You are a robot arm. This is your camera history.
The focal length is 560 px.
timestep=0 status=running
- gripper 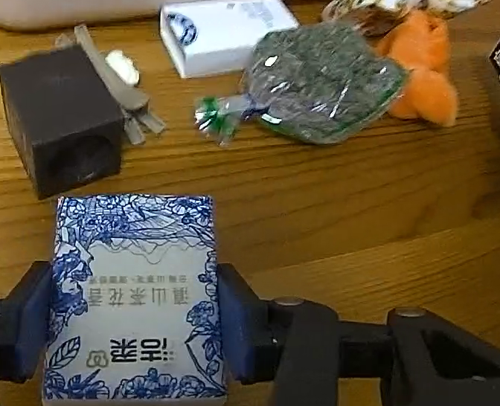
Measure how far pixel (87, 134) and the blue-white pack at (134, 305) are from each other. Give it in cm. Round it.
Roughly 6 cm
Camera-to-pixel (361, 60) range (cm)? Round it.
Roughly 22 cm
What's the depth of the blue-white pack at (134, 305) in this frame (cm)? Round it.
Roughly 14 cm
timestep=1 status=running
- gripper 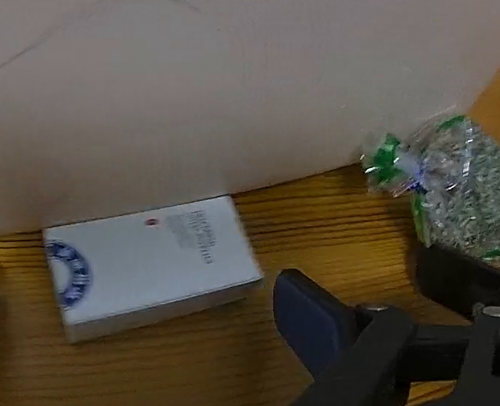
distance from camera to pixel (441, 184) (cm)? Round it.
Roughly 18 cm
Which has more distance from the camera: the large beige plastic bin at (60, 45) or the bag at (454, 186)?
The bag
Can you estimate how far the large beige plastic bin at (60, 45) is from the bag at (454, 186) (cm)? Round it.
Roughly 14 cm
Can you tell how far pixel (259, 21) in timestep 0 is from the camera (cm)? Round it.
Roughly 24 cm
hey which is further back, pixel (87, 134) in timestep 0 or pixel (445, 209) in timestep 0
Pixel (445, 209) in timestep 0
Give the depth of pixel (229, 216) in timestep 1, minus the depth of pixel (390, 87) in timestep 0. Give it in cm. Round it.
-5 cm
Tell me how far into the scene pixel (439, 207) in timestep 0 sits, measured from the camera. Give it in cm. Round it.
Roughly 23 cm
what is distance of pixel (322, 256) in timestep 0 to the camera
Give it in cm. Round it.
Roughly 20 cm
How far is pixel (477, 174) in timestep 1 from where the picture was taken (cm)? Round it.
Roughly 19 cm
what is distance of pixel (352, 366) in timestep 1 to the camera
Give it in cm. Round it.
Roughly 8 cm
